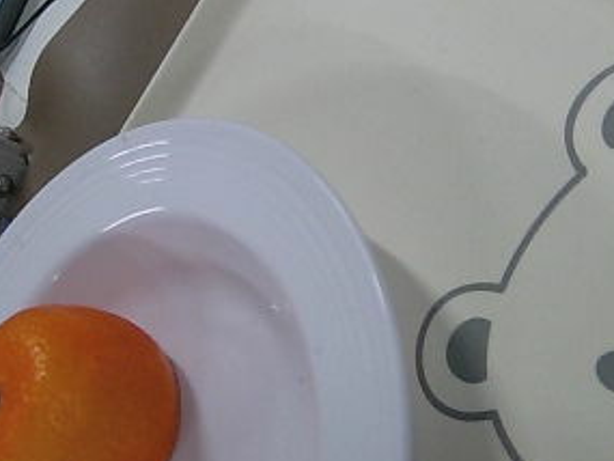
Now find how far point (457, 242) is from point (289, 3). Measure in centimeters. 12.1 centimeters.
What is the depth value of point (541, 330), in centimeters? 25.3 centimeters.
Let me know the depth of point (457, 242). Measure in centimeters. 27.6 centimeters.
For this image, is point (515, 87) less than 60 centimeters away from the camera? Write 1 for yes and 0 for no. 1
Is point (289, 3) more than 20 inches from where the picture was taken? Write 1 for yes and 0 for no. 0
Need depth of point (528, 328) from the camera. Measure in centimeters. 25.6 centimeters.
